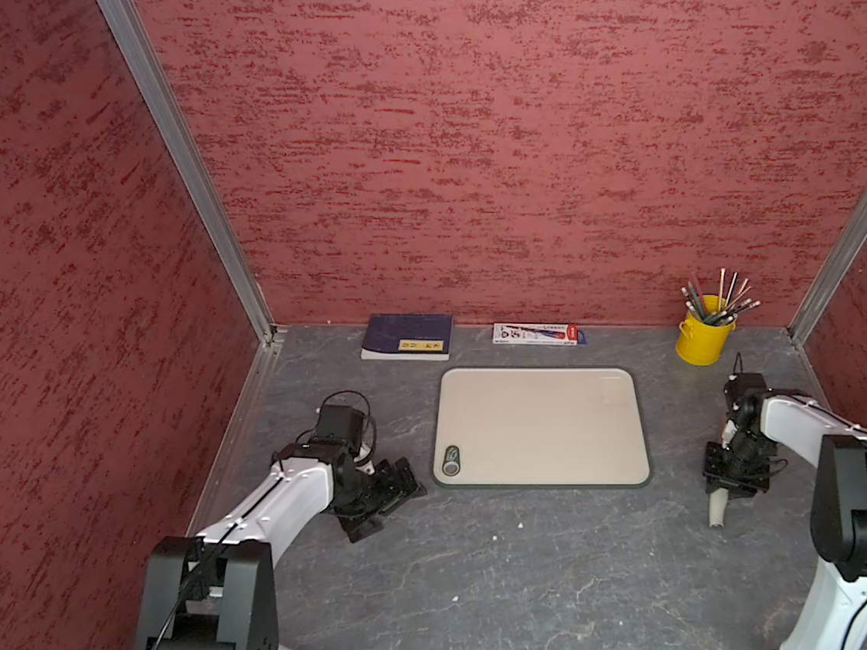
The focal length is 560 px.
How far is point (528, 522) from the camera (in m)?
0.946
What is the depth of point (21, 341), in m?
0.642
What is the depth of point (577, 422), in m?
1.069
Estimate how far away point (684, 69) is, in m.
0.843
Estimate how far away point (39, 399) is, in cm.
66.9
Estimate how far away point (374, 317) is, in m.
1.232
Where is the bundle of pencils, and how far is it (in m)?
(733, 296), 1.106 m
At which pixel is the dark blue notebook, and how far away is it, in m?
(386, 336), 1.209 m
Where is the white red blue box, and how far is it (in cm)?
(518, 333), 120.2 cm
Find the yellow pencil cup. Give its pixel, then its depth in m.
(701, 341), 1.141 m
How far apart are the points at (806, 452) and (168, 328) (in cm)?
96.5
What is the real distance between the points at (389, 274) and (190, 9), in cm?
52.0
